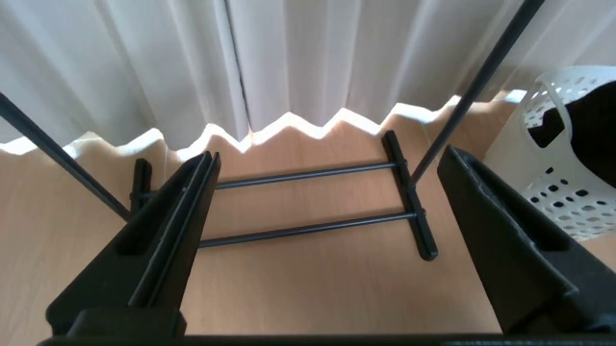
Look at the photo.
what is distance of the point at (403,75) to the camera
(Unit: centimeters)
I'd say 93.3 cm.
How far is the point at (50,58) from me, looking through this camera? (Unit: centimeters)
The point at (50,58) sits about 69.2 cm away.
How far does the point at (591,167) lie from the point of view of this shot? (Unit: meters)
It's about 0.563 m away.
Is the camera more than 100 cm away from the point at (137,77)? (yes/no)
No.
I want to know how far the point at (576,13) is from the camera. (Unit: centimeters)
It's roughly 81.3 cm from the lens.
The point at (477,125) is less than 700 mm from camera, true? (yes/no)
No.
